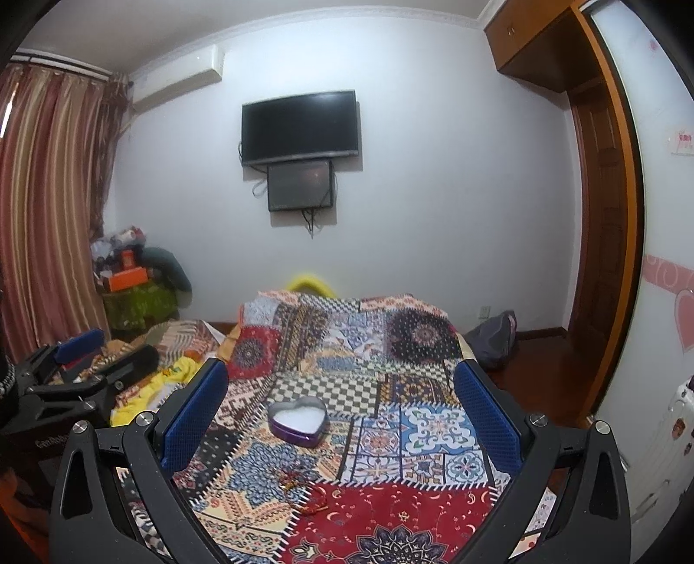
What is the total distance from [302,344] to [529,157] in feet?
6.087

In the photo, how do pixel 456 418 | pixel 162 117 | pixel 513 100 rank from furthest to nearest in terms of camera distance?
pixel 162 117 > pixel 513 100 > pixel 456 418

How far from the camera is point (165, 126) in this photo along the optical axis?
1.452 meters

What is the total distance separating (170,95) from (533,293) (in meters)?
3.136

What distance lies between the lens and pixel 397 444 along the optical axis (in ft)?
1.180

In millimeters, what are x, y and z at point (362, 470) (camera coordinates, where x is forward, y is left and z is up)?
(309, -34, -255)

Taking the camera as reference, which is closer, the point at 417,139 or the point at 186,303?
the point at 417,139

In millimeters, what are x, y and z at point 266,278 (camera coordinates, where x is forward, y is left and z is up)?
(1716, 467, 57)

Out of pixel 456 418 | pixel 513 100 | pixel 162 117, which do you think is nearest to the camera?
pixel 456 418

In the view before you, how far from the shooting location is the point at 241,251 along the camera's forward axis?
5.503 feet

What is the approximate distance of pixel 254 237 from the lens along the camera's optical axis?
1.647 metres

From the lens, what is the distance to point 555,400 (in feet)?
3.517

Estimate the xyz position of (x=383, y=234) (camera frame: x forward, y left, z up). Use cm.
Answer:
(158.5, -27.3, 31.7)

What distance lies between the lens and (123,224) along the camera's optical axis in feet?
5.473

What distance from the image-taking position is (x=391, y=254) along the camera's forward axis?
1.613 metres

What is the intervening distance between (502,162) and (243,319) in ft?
5.759

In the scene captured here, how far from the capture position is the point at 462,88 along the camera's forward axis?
1261 millimetres

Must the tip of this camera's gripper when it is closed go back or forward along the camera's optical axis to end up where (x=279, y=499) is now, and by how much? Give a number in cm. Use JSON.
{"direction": "forward", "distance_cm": 11.5}

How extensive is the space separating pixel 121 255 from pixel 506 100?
276.5cm

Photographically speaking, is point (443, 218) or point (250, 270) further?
point (250, 270)

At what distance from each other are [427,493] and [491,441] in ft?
0.930

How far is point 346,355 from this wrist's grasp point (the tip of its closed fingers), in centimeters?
61.1

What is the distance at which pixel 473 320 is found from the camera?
1693 millimetres

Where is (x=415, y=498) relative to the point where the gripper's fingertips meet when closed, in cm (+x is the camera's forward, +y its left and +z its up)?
(11.7, -9.5, -22.7)

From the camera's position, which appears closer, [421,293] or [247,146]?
[247,146]

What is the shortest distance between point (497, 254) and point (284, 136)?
1537 mm

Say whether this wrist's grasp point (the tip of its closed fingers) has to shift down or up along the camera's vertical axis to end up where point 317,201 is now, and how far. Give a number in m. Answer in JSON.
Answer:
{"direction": "up", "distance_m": 0.530}
